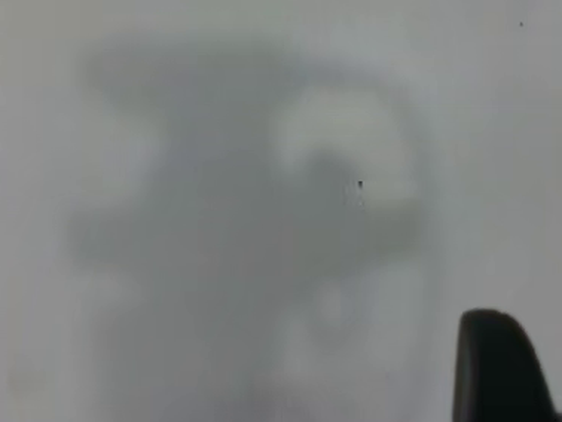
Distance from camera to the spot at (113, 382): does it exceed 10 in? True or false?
True
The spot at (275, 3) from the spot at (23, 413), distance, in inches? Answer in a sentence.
From the spot at (275, 3) to the spot at (23, 413) it is 9.1 in.
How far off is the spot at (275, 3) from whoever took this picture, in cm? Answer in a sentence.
The spot at (275, 3) has a depth from the camera of 42.7 cm.
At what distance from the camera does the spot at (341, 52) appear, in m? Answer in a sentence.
The camera sees the spot at (341, 52) at a depth of 0.432 m.
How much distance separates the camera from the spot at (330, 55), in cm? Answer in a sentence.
The spot at (330, 55) sits 43.2 cm from the camera.
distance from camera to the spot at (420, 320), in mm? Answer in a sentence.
Looking through the camera, the spot at (420, 320) is about 450 mm away.
